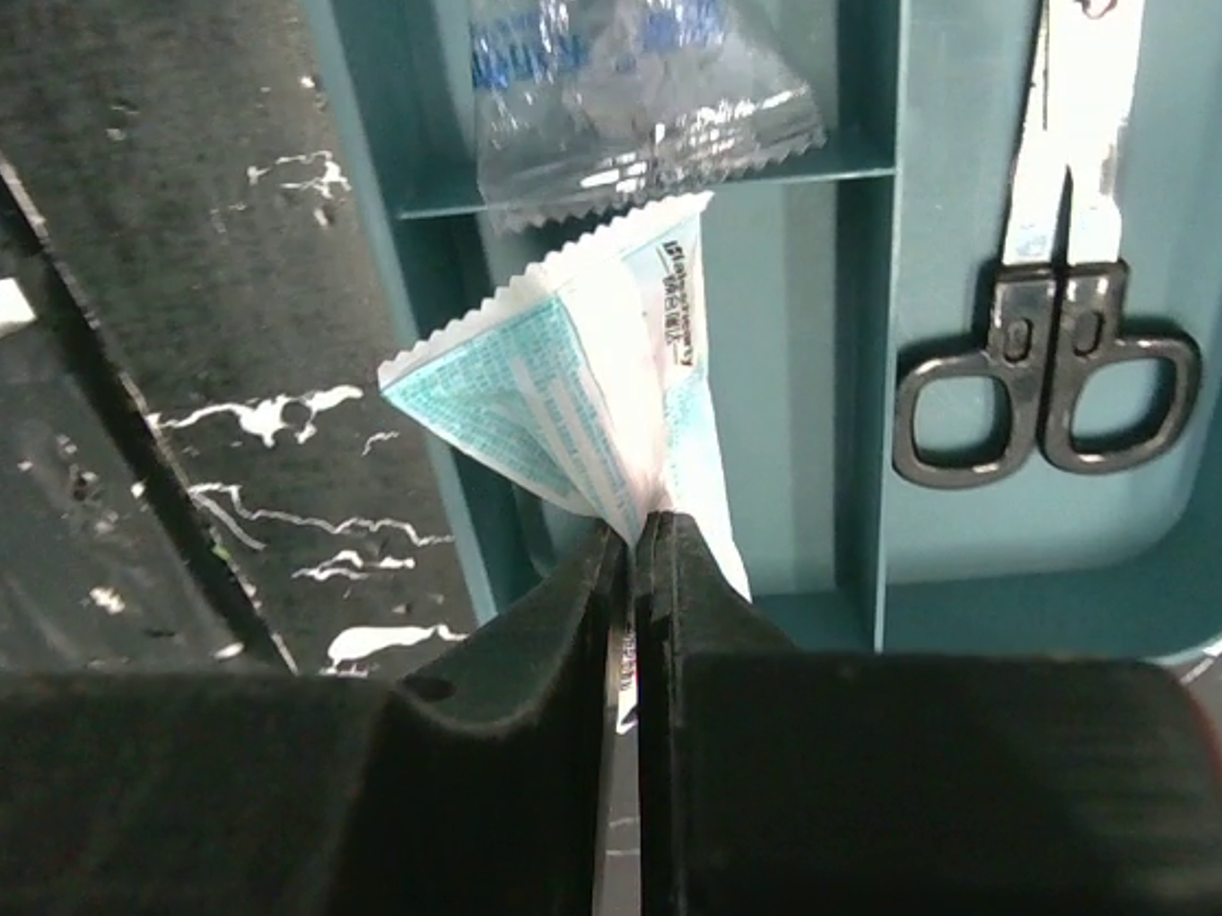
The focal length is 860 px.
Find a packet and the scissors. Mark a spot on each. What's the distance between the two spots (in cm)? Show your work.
Packet: pixel (635, 81), depth ≈ 12.6 cm
Scissors: pixel (1059, 331), depth ≈ 16.0 cm
Difference across the image ≈ 8.4 cm
Depth difference = 16.0 - 12.6 = 3.4 cm
Straight-line distance = sqrt(difference across the image^2 + depth difference^2) = sqrt(8.4^2 + 3.4^2) = 9.1 cm
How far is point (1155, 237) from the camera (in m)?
0.155
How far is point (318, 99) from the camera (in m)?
0.142
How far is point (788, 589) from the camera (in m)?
0.197
